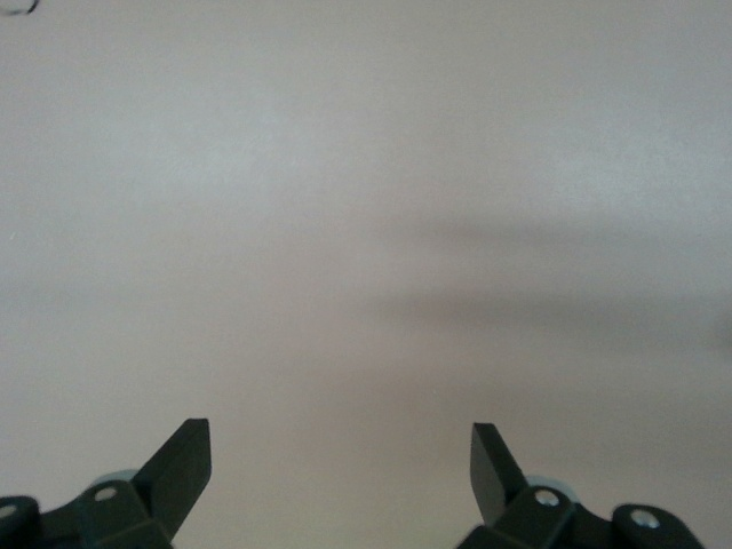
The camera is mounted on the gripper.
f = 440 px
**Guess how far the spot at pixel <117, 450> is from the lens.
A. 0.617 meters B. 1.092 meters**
A

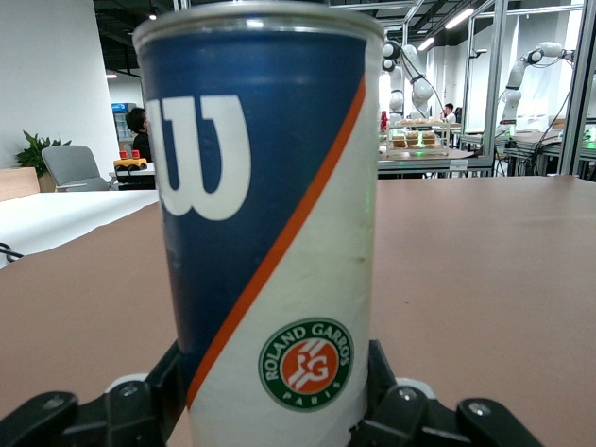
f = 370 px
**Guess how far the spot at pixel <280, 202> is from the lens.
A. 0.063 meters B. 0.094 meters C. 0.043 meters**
B

